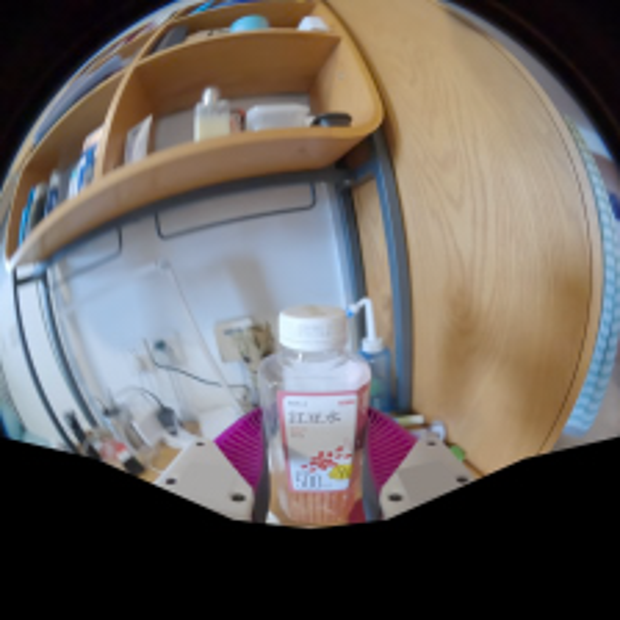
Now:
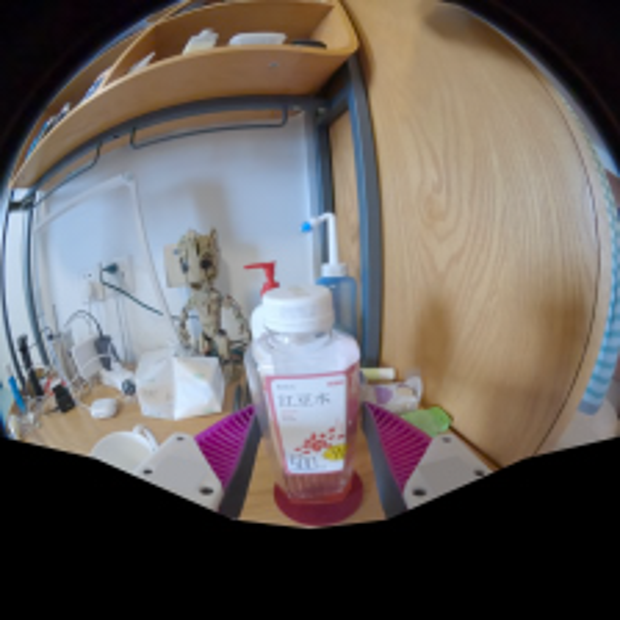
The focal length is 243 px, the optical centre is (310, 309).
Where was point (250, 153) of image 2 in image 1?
[279, 225]
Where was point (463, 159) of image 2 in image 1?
[486, 273]
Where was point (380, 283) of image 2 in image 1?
[411, 353]
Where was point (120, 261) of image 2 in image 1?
[166, 338]
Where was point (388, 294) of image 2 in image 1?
[418, 361]
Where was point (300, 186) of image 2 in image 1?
[330, 254]
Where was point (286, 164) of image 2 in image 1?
[315, 233]
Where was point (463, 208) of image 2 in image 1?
[480, 315]
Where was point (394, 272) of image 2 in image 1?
[422, 347]
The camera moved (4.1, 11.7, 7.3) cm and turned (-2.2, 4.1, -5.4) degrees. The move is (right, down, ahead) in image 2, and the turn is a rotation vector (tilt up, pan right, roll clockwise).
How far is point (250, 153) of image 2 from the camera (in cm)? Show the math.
Same point in image 1: (279, 225)
Lens distortion: too large to triangulate
Depth ≈ 42.0 cm
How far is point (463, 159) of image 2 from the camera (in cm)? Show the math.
Same point in image 1: (486, 273)
Lens distortion: too large to triangulate
Depth ≈ 16.6 cm
